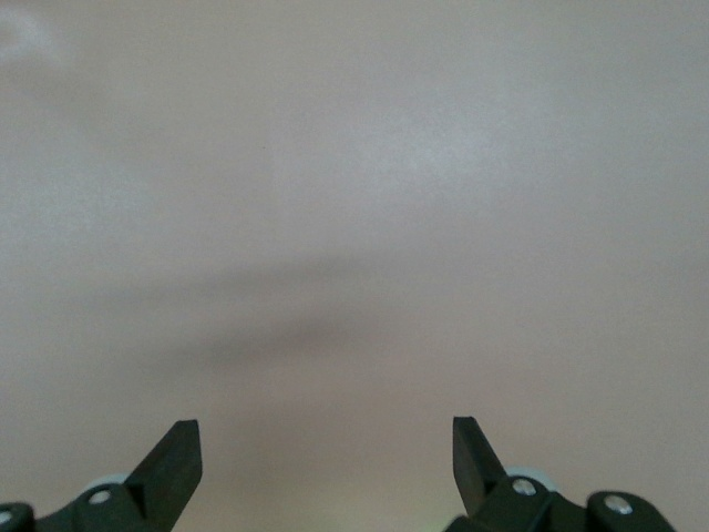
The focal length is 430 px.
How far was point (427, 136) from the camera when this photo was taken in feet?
2.00

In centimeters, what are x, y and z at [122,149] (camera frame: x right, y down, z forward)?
(-34.4, -17.4, 62.4)

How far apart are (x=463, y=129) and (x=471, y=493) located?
0.56 meters

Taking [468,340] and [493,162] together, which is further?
[468,340]

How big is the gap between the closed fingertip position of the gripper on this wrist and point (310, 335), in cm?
50.1

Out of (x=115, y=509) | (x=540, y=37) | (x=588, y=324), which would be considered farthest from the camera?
(x=588, y=324)

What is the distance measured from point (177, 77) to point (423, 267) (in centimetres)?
44.9

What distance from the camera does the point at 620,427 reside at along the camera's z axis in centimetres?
66.7

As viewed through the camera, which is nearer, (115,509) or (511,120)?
(115,509)

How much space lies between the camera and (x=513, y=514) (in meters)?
0.10

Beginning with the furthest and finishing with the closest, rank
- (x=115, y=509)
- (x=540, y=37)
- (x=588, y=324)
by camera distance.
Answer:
(x=588, y=324) → (x=540, y=37) → (x=115, y=509)

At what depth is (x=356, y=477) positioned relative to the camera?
69.3 cm

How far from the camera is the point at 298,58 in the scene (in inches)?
23.60

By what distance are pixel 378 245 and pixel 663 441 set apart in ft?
1.79

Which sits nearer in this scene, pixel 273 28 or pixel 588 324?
pixel 273 28

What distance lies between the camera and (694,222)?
0.62 m

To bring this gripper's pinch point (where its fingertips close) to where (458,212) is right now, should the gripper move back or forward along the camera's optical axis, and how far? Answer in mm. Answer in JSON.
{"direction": "forward", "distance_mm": 462}

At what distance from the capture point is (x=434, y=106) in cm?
60.4

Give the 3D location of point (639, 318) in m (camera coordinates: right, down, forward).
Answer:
(0.426, 0.077, 0.641)

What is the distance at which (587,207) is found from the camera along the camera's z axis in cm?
61.9

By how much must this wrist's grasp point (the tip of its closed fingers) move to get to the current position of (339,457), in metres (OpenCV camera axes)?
(-0.018, 0.245, 0.524)

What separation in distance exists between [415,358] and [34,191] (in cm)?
62.7

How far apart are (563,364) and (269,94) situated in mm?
593

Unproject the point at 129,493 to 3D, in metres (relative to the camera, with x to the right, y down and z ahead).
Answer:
(-0.060, 0.060, 0.112)

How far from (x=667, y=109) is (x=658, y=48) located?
8.3 cm

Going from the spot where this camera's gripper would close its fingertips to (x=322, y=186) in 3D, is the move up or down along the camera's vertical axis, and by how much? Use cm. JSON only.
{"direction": "up", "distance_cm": 17.8}

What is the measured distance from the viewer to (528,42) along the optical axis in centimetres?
58.8
